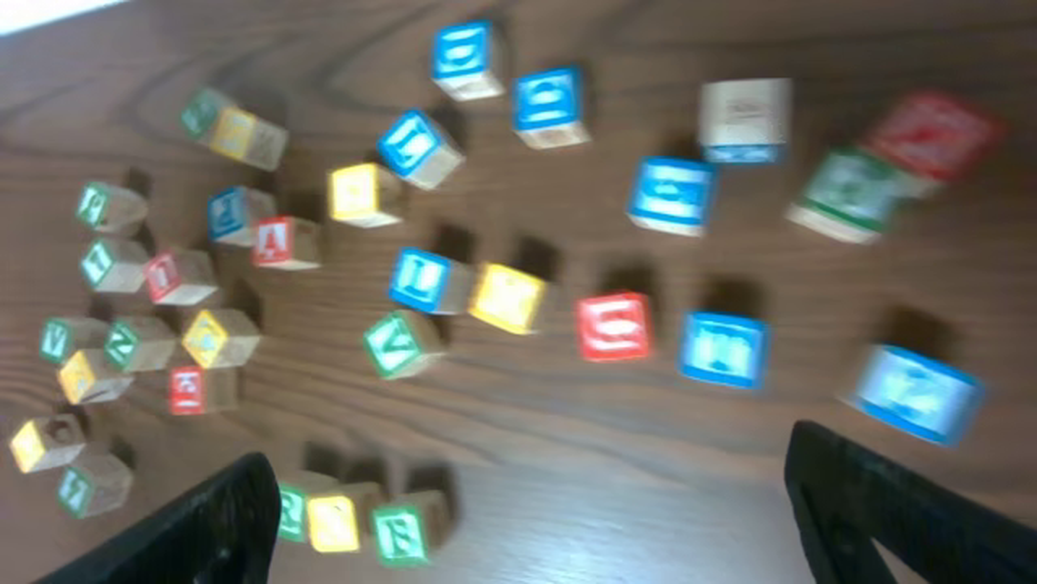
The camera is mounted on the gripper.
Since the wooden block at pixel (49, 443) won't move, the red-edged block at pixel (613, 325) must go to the left in the image to meet it.
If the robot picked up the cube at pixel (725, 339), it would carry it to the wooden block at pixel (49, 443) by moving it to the left in the frame.
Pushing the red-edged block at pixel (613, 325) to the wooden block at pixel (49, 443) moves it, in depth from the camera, farther
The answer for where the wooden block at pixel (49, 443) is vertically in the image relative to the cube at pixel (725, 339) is down.
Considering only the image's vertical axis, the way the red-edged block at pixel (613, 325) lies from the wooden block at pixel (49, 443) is up.
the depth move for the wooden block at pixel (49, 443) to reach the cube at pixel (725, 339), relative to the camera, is closer
